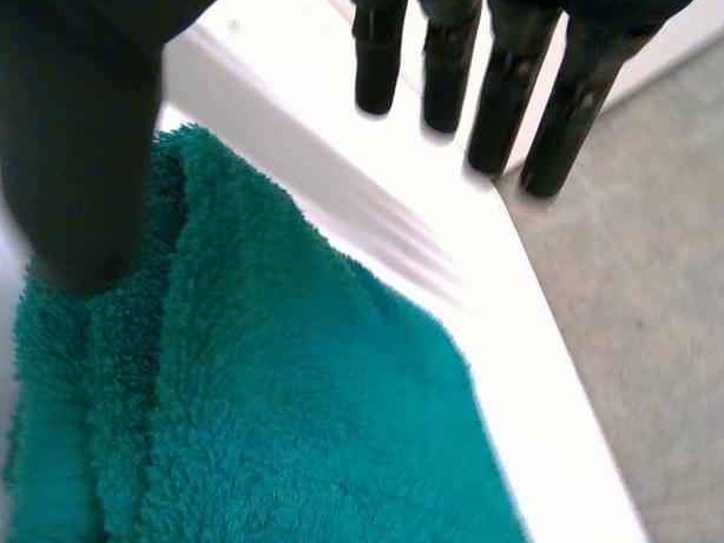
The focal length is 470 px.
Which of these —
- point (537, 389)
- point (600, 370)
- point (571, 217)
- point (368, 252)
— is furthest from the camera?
point (571, 217)

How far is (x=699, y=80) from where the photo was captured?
2.245 ft

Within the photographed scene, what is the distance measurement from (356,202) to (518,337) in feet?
0.836

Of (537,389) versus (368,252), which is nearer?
(368,252)

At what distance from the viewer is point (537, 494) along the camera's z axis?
1.136 ft

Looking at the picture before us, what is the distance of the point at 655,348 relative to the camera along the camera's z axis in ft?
1.929

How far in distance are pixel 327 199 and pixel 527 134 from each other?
0.569m

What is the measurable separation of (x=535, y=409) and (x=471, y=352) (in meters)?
0.108

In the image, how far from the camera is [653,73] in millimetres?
719

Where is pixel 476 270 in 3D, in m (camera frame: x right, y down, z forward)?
(0.127, -0.001, 0.512)

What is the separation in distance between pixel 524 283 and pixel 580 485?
0.289 m

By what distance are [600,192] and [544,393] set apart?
398mm

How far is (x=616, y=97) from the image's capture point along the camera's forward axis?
743 millimetres

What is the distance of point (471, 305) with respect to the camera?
17.42 inches

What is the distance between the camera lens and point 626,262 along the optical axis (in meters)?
0.654

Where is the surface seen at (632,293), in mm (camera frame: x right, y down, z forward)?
(371, 31, 632)

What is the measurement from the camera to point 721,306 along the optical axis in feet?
1.827

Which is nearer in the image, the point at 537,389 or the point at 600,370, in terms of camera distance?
the point at 537,389

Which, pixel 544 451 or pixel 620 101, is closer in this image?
pixel 544 451

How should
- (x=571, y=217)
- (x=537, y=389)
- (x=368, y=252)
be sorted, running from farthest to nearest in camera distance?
(x=571, y=217) → (x=537, y=389) → (x=368, y=252)

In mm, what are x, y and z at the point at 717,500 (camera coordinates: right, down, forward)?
(379, 244, 493)

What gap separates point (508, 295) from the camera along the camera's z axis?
56.0cm

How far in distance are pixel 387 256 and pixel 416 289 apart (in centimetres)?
3.7
